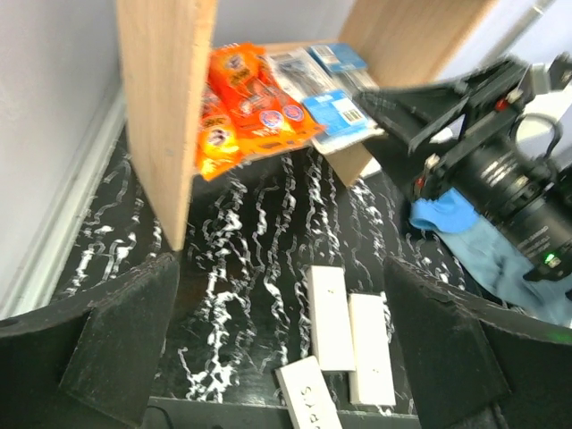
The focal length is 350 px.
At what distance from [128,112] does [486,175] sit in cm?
48.4

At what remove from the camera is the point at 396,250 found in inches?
27.93

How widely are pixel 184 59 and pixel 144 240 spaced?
353 mm

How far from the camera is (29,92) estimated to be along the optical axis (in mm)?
446

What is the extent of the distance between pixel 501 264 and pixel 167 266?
2.633 feet

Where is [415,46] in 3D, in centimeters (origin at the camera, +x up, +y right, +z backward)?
(25.9, 19.3, -52.1)

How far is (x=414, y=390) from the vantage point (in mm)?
115

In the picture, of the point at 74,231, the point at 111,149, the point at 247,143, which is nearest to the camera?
the point at 247,143

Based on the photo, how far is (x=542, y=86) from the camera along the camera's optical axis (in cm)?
28.7

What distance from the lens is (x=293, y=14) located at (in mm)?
714

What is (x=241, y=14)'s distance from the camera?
71.7cm

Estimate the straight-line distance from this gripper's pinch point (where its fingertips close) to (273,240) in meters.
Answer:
0.48

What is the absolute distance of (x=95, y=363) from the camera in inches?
3.21

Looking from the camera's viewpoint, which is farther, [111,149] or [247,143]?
[111,149]

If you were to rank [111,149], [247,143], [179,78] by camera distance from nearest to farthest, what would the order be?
1. [179,78]
2. [247,143]
3. [111,149]

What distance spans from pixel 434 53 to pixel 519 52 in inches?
16.44

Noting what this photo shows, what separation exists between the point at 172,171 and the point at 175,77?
0.13 m

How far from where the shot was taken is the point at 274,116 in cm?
41.3

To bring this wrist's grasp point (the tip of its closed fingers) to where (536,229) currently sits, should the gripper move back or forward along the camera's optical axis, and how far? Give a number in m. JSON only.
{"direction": "forward", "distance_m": 0.104}

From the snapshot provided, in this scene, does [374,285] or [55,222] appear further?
[374,285]

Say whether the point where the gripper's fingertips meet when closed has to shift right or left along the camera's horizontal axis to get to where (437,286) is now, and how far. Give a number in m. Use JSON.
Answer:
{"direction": "right", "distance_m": 0.048}

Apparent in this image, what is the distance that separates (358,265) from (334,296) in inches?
4.41

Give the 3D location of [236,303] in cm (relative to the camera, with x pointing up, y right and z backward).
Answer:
(-13.6, -8.1, -55.5)

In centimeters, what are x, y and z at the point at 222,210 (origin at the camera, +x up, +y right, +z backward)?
(1.3, -11.8, -63.4)

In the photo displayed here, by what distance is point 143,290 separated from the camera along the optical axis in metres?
0.11

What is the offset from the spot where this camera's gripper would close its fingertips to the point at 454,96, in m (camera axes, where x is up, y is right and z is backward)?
(0.113, 0.132, -0.119)

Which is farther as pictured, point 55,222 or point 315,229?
point 315,229
